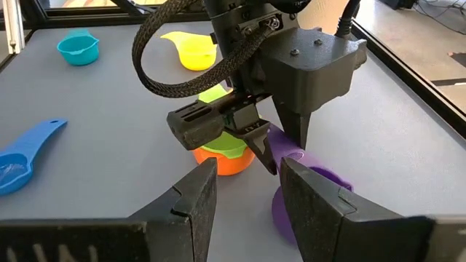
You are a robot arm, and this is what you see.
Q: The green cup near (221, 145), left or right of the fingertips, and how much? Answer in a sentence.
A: The lateral move that lines the hand up with the green cup near (221, 145) is 0.9 in left.
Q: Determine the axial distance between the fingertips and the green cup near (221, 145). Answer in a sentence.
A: Moving straight along its axis, the tool tip reaches the level of the green cup near (221, 145) after 5.0 in.
